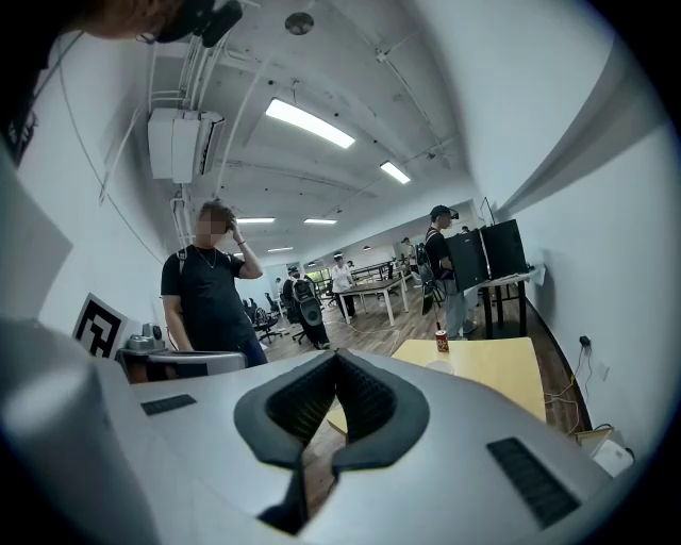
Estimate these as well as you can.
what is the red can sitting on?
it's on the light yellow wooden table.

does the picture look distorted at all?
yes, strong fisheye distortion with dark corners

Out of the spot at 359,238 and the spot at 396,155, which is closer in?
the spot at 396,155

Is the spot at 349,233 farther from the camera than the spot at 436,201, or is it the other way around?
the spot at 349,233

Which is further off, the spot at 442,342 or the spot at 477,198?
the spot at 477,198

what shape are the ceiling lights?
they're long, thin rectangles.

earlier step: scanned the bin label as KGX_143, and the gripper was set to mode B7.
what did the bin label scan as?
KGX_143

